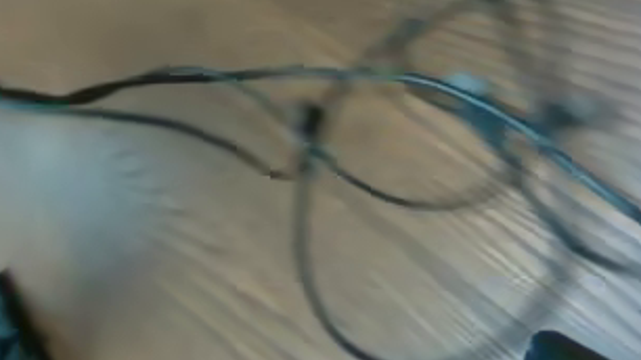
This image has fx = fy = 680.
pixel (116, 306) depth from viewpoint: 55 centimetres
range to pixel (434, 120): 40 centimetres
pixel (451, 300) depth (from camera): 38 centimetres
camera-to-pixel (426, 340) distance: 39 centimetres
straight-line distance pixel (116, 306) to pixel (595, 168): 37 centimetres
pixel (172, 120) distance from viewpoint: 53 centimetres
